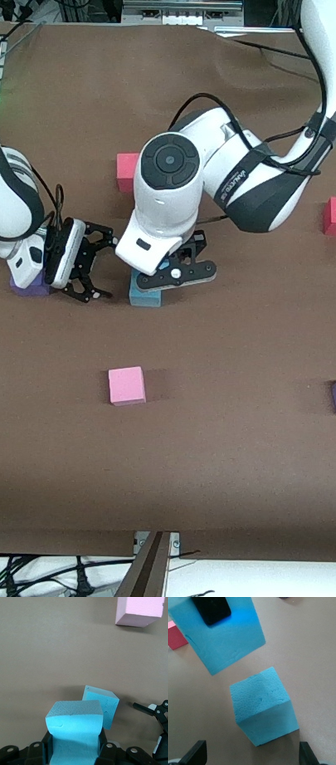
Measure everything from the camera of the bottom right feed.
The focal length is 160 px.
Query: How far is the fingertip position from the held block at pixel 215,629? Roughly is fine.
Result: approx 12 cm
